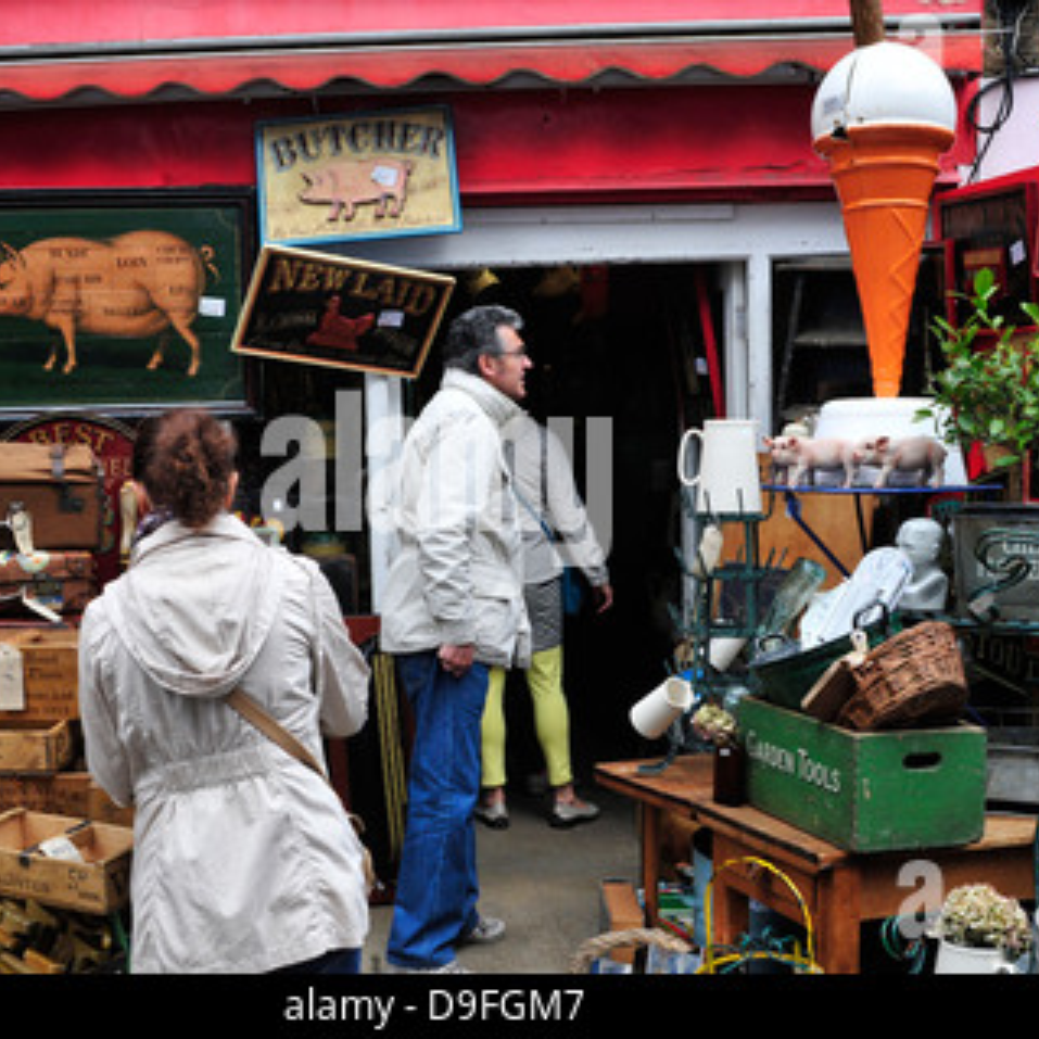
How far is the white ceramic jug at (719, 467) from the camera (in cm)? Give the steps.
Endpoints: (719, 419), (719, 516)
Actual span ≈ 30.6 cm
Apparent span = 516 − 419 = 97 px
Focal length ≈ 1380 px
Depth = focal length × actual span ÷ apparent span = 1380 × 30.6 ÷ 97 = 435.3 cm
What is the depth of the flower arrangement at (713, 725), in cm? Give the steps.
Endpoints: (690, 725), (737, 725)
Actual span ≈ 13.9 cm
Apparent span = 737 − 690 = 47 px
Depth = focal length × actual span ÷ apparent span = 1380 × 13.9 ÷ 47 = 408.1 cm
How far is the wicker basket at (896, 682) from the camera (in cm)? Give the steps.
Endpoints: (851, 673), (966, 673)
Actual span ≈ 29.2 cm
Apparent span = 966 − 851 = 115 px
Depth = focal length × actual span ÷ apparent span = 1380 × 29.2 ÷ 115 = 350.4 cm
